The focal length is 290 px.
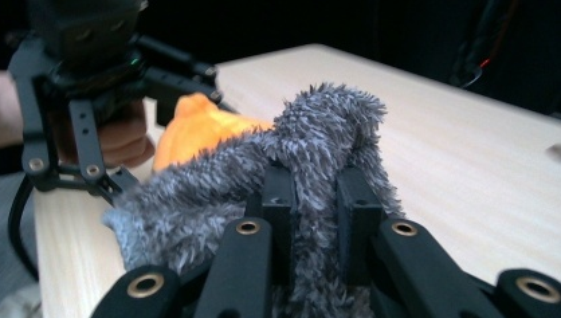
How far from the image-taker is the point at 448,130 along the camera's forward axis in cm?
39.2

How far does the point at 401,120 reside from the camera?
1.366ft

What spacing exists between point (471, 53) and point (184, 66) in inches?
74.03

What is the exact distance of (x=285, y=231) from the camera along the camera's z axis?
74 millimetres

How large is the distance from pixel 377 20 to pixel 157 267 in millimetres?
1706

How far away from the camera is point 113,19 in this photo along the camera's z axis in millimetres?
157

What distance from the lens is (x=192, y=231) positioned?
0.088m

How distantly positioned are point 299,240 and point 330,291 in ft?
0.056

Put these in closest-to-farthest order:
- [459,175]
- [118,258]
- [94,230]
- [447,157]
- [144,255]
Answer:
1. [144,255]
2. [118,258]
3. [94,230]
4. [459,175]
5. [447,157]

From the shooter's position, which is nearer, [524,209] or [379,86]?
[524,209]

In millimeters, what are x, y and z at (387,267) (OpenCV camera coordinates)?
(24, 25, 66)

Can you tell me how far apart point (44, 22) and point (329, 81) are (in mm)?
452

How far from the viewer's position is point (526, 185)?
0.300 metres

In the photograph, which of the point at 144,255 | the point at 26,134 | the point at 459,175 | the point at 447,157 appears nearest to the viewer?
the point at 144,255

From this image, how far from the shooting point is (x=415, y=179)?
1.014 ft

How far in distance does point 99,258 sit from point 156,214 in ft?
0.606

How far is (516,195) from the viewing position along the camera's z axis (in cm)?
28.8

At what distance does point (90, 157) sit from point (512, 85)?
1.990 meters

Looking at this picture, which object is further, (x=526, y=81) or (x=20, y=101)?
(x=526, y=81)

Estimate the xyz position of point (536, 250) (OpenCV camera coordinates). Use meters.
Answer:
(0.207, 0.074, 0.235)

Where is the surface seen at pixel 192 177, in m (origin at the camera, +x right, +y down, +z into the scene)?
(-0.029, 0.006, 0.096)

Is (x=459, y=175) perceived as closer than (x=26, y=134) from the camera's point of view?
No

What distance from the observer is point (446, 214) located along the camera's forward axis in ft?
0.880
